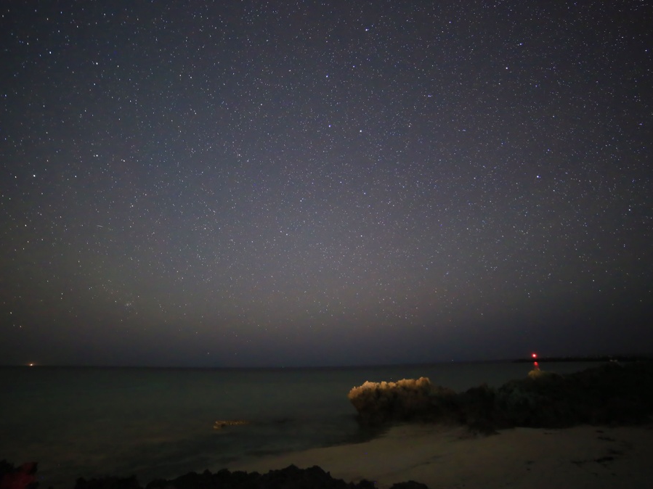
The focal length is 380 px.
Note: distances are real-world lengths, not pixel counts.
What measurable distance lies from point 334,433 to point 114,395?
23438mm

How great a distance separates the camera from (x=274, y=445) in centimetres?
1121

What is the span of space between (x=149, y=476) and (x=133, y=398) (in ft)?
66.3

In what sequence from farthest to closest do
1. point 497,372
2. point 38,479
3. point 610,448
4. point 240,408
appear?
point 497,372 → point 240,408 → point 38,479 → point 610,448

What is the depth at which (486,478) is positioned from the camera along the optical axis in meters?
4.78

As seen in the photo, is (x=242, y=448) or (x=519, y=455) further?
(x=242, y=448)

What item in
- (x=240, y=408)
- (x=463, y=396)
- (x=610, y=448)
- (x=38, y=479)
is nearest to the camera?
(x=610, y=448)

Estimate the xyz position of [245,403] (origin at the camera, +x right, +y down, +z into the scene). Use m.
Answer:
(-4.85, 9.61, 22.46)

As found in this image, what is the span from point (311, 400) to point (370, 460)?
17.8m

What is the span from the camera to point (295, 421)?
15.4 meters

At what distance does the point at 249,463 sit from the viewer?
8.86m

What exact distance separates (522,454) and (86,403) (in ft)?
83.5

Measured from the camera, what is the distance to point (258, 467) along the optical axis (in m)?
7.97

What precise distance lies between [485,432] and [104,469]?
346 inches

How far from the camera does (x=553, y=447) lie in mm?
5806

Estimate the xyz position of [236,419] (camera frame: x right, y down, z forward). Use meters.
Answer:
(-3.87, 7.62, 16.19)

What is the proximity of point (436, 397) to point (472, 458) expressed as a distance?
5.54 meters

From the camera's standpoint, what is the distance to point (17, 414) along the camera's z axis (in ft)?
59.4

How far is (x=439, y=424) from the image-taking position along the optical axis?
9765 millimetres

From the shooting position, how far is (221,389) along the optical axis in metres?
35.0

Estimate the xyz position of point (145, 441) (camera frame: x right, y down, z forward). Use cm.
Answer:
(-576, 635, 1198)

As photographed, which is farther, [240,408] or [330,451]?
[240,408]

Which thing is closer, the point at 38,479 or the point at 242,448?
the point at 38,479
